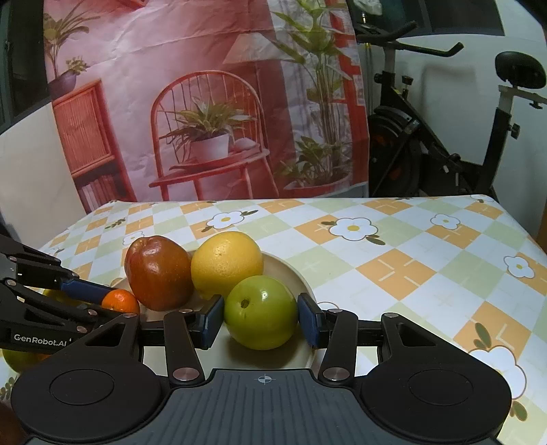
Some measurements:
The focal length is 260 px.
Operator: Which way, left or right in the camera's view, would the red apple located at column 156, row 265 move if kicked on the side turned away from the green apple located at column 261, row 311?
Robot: right
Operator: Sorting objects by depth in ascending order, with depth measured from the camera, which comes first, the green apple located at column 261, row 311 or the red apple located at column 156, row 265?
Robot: the green apple
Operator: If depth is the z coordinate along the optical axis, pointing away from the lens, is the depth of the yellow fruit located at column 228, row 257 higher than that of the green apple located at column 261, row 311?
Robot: yes
